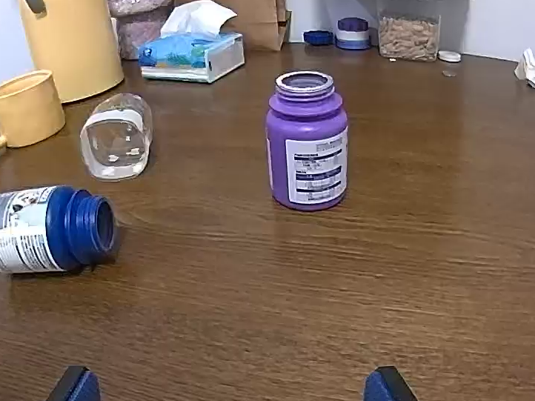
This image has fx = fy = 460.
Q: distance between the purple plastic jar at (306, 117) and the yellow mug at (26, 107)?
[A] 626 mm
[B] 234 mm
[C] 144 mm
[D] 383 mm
[D]
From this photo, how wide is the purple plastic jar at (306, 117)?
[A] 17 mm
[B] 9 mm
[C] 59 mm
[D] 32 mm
[C]
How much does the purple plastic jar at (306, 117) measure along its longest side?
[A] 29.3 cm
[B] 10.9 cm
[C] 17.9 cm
[B]
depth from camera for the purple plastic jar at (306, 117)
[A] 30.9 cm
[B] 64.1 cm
[A]
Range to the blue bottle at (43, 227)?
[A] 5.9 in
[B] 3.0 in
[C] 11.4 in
[C]
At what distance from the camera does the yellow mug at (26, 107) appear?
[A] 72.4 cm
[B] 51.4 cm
[B]
